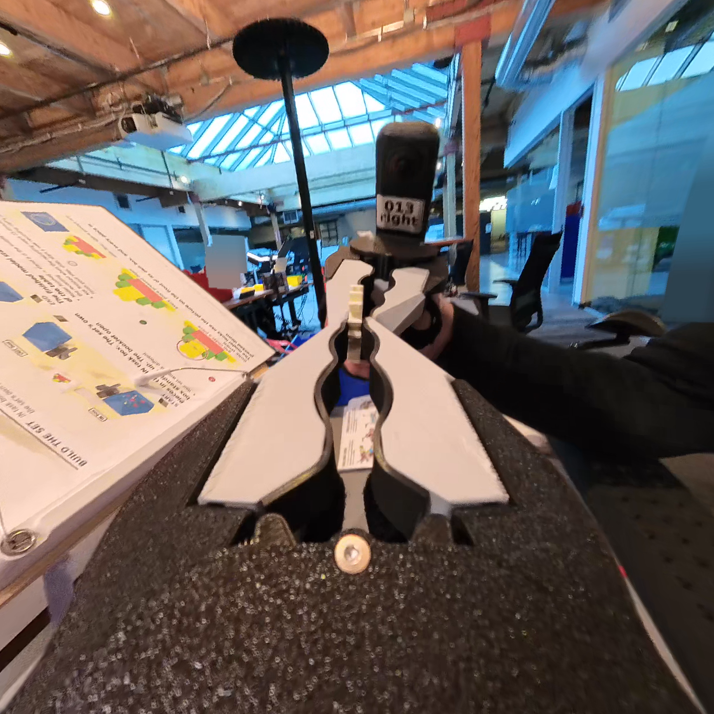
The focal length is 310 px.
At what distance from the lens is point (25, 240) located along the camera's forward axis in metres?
0.289

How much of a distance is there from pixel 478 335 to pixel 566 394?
0.113 metres

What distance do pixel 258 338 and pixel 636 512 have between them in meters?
0.440

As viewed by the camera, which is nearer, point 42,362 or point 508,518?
point 508,518

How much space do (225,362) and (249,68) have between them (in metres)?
1.709

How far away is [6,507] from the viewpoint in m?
0.166

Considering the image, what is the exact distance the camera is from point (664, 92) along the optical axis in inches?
110.12

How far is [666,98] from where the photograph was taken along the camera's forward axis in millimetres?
2781

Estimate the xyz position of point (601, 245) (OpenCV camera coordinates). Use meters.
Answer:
(2.809, -1.283, 3.555)

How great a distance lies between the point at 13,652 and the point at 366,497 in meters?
0.332

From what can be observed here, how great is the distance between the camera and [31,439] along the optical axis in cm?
19.2

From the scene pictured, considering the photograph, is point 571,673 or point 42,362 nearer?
point 571,673

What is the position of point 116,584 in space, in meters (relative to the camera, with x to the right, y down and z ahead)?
(-0.039, 0.037, 0.052)

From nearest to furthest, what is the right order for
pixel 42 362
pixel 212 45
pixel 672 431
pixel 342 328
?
pixel 342 328 < pixel 42 362 < pixel 672 431 < pixel 212 45

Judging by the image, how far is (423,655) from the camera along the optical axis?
41mm

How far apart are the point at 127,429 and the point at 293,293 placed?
12.071ft

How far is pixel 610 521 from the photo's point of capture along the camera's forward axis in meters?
0.298

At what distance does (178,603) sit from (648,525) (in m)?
0.393

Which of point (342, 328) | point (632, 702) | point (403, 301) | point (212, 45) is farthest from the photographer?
point (212, 45)

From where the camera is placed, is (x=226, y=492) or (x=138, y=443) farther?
(x=138, y=443)

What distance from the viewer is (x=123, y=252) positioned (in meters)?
0.357

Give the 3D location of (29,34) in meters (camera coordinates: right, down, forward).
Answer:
(-3.230, -3.185, 3.074)

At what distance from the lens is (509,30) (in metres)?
3.047
